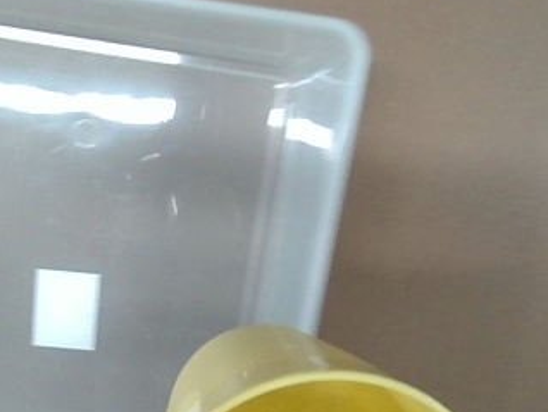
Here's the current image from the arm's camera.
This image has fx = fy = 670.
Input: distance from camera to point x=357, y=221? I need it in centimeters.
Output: 39.0
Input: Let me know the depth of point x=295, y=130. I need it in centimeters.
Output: 37.8
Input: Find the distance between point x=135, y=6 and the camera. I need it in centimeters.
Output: 28.3
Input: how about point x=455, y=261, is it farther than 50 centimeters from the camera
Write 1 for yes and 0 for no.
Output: 0
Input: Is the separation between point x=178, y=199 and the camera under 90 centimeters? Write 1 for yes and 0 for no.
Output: 1
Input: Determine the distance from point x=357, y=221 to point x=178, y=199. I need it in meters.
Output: 0.103
